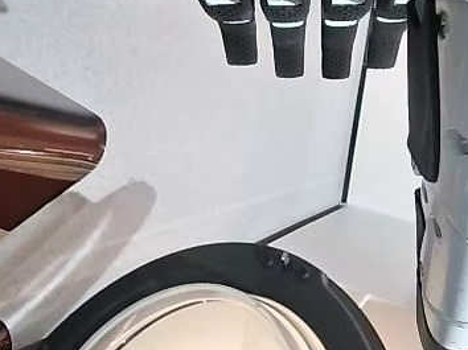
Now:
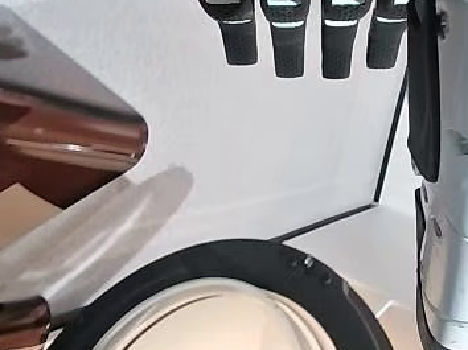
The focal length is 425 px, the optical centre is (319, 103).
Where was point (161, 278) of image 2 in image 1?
[131, 292]
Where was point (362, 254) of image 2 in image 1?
[335, 254]
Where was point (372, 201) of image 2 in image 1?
[340, 202]
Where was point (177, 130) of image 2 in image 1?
[136, 141]
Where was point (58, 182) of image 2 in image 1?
[11, 195]
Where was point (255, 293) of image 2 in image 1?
[236, 296]
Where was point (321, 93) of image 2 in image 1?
[282, 95]
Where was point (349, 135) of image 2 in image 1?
[313, 136]
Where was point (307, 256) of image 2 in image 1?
[283, 254]
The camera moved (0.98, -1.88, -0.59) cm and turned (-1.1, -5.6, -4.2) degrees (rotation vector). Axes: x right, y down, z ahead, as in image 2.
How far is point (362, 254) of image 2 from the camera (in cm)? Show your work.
In image 1: (335, 254)
Lens distortion: small
Without the rotation = (335, 254) rotated by (1.1, 5.6, 4.2) degrees = (366, 248)
Parallax in y = 248 − 254 = -6 px, too small to triangulate
Estimated depth ≈ 129.0 cm
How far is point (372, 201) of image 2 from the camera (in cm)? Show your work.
In image 1: (340, 202)
Lens distortion: small
Without the rotation = (340, 202) rotated by (1.1, 5.6, 4.2) degrees = (375, 197)
Parallax in y = 197 − 201 = -4 px, too small to triangulate
Estimated depth ≈ 179.2 cm
